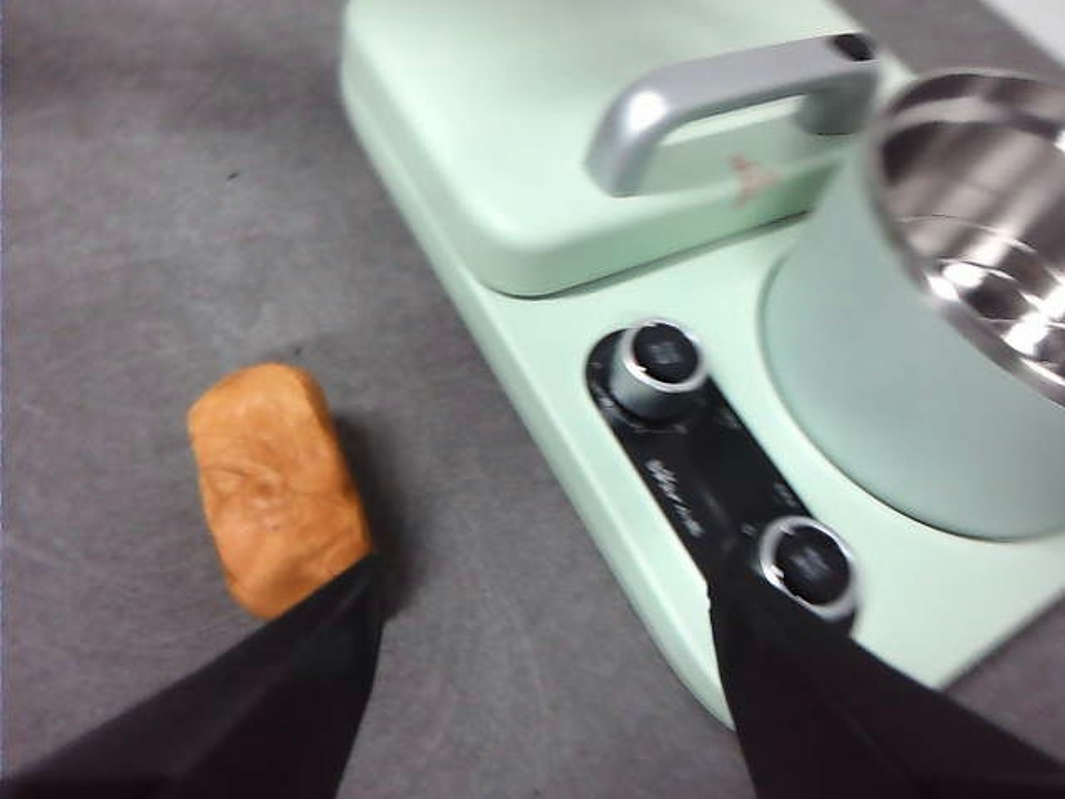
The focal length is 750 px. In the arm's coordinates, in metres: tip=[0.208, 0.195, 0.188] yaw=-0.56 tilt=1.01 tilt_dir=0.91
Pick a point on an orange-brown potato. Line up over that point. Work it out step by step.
Orange-brown potato: pixel (283, 508)
Going straight down, the gripper lands at: (464, 769)
Offset right in the image ≈ -0.068 m
Offset up in the image ≈ 0.066 m
Image right, in the arm's axes = (cos(yaw), sin(yaw)) = (cos(-0.56), sin(-0.56)) = (0.847, -0.531)
Image up, in the arm's axes = (-sin(yaw), cos(yaw)) = (0.531, 0.847)
Move = offset right × image right + offset up × image up = -0.068 × (0.847, -0.531) + 0.066 × (0.531, 0.847) = (-0.023, 0.092) m
Target = tip + move = (0.208, 0.195) + (-0.023, 0.092) = (0.185, 0.287) m
Distance to move = √((-0.023)² + 0.092²) = 0.095 m
Lined up to begin with (within 0.02 m)? 0.095 ≥ 0.02, so no
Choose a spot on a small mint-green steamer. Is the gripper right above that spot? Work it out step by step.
Small mint-green steamer: pixel (568, 225)
Going straight down, the gripper lands at: (464, 769)
Offset right in the image ≈ 0.017 m
Offset up in the image ≈ 0.167 m
Image right, in the arm's axes = (cos(yaw), sin(yaw)) = (cos(-0.56), sin(-0.56)) = (0.847, -0.531)
Image up, in the arm's axes = (-sin(yaw), cos(yaw)) = (0.531, 0.847)
Move = offset right × image right + offset up × image up = 0.017 × (0.847, -0.531) + 0.167 × (0.531, 0.847) = (0.103, 0.132) m
Target = tip + move = (0.208, 0.195) + (0.103, 0.132) = (0.311, 0.327) m
Distance to move = √(0.103² + 0.132²) = 0.167 m
Lined up (within 0.02 m)? 0.167 ≥ 0.02, so no
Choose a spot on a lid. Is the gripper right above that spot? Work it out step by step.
Lid: pixel (490, 95)
Going straight down, the gripper lands at: (464, 769)
Offset right in the image ≈ -0.016 m (measured in the arm's xy plane; from this camera angle, the point appears right of the landing spot)
Offset up in the image ≈ 0.229 m
Image right, in the arm's axes = (cos(yaw), sin(yaw)) = (cos(-0.56), sin(-0.56)) = (0.847, -0.531)
Image up, in the arm's axes = (-sin(yaw), cos(yaw)) = (0.531, 0.847)
Move = offset right × image right + offset up × image up = -0.016 × (0.847, -0.531) + 0.229 × (0.531, 0.847) = (0.108, 0.202) m
Target = tip + move = (0.208, 0.195) + (0.108, 0.202) = (0.316, 0.397) m
Distance to move = √(0.108² + 0.202²) = 0.229 m
Lined up (within 0.02 m)? 0.229 ≥ 0.02, so no
